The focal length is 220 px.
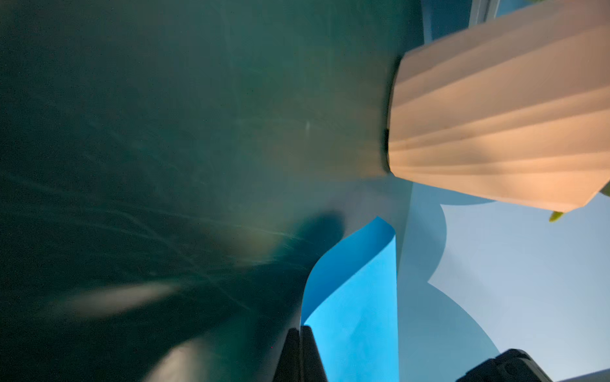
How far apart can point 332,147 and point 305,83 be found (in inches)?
1.94

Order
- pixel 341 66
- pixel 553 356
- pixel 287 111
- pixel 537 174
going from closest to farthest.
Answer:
pixel 287 111 < pixel 341 66 < pixel 537 174 < pixel 553 356

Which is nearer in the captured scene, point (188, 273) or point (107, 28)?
point (107, 28)

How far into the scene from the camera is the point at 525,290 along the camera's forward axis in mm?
514

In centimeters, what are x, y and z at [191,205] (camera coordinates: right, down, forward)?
(-4.0, 0.5, 7.6)

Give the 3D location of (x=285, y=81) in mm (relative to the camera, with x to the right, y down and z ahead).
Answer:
(-10, -49, 107)

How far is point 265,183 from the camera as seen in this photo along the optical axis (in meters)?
0.106

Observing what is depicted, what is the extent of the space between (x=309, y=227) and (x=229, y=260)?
65 mm

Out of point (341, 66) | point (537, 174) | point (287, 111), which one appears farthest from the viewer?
point (537, 174)

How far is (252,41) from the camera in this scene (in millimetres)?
88

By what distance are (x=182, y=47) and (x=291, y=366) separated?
0.098 m

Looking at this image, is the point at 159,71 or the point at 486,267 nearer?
the point at 159,71

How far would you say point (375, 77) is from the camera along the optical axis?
0.707ft

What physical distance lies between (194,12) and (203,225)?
65 mm

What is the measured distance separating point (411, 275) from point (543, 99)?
1.789ft

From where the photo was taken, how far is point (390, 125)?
0.833 ft

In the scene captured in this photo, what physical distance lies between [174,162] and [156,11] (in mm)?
39

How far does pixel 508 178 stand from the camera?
0.213m

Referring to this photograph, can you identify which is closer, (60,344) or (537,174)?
(60,344)

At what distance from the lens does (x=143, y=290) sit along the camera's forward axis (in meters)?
0.067

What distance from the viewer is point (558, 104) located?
0.568 ft

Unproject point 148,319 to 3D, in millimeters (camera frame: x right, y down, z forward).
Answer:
(-52, 39, 69)

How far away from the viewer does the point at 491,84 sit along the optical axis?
0.637 ft
